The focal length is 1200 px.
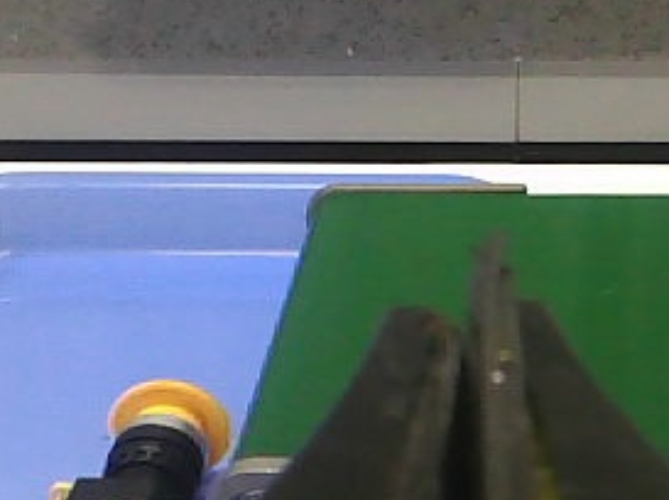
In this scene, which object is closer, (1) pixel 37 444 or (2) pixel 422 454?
(2) pixel 422 454

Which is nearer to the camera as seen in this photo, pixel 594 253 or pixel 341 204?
pixel 594 253

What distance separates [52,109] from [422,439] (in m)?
0.580

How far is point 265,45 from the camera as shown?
60.7cm

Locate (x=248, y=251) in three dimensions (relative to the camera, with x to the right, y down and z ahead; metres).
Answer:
(-0.037, 0.000, 0.541)

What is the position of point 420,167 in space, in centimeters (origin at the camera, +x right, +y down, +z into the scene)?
(4.4, -4.2, 62.1)

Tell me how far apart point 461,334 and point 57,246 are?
0.462m

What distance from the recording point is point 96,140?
25.49 inches

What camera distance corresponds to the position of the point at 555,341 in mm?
100

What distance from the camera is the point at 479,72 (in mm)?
602

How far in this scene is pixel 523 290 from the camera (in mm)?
383

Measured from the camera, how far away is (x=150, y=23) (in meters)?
0.607

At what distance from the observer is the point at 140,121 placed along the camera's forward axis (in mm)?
638

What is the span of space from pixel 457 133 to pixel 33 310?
0.752ft

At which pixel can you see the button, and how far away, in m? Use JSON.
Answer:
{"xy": [131, 491], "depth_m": 0.365}

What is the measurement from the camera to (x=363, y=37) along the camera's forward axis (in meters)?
0.598

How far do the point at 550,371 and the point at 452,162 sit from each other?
541mm

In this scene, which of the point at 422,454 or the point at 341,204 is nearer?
the point at 422,454
